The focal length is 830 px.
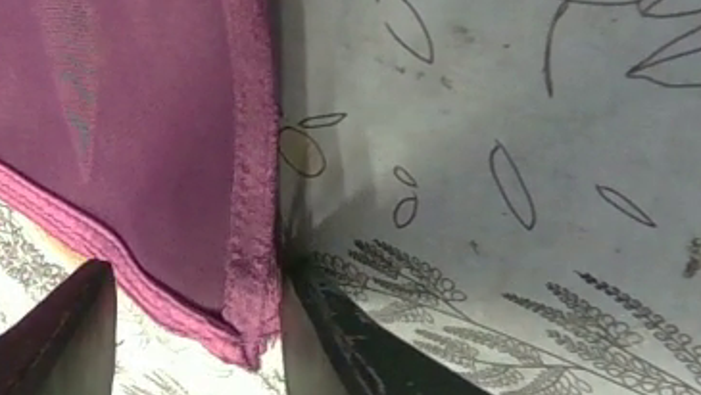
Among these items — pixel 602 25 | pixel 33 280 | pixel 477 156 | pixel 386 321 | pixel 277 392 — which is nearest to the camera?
pixel 602 25

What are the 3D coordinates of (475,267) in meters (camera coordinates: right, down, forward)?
(0.017, 0.010, 0.123)

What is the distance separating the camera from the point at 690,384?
0.11 metres

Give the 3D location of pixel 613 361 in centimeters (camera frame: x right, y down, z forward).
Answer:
(3.4, 2.2, 11.9)

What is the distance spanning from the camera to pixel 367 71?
0.366 feet

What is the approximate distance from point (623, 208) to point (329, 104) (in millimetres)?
41

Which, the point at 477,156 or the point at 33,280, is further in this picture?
the point at 33,280

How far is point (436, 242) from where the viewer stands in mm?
125

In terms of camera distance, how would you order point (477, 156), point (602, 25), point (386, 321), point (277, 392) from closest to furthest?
point (602, 25)
point (477, 156)
point (386, 321)
point (277, 392)

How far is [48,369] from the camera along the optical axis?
3.44 inches

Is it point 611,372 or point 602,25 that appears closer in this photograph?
point 602,25

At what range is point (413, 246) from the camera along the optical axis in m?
0.13

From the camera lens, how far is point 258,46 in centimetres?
11.8

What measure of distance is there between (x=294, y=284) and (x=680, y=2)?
2.70 inches

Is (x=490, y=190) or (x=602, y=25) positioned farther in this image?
(x=490, y=190)

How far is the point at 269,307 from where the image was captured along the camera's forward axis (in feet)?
0.53

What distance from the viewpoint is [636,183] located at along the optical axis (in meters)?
0.10

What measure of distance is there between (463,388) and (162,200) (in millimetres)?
89

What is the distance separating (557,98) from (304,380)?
0.167 ft

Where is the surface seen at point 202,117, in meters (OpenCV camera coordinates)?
(-0.025, -0.013, 0.137)

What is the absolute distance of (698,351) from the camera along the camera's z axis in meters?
0.11

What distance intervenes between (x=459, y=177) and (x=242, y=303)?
64 millimetres
